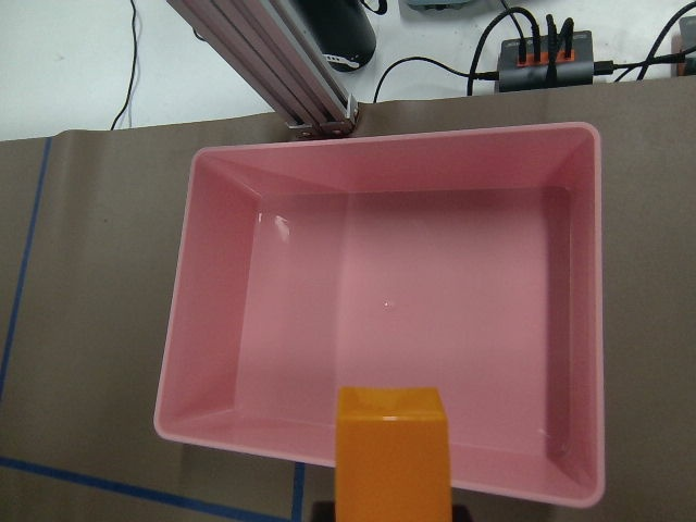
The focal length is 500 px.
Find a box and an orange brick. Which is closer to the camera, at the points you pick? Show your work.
Box: pixel (381, 294), depth ≈ 46.2 cm
Orange brick: pixel (392, 458), depth ≈ 13.8 cm
Compare the depths: 13.8 < 46.2
Closer to the camera: orange brick
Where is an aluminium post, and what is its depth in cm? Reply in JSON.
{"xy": [284, 66], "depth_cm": 40.1}
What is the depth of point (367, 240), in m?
0.477
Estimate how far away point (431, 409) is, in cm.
14.2
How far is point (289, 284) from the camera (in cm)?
49.5
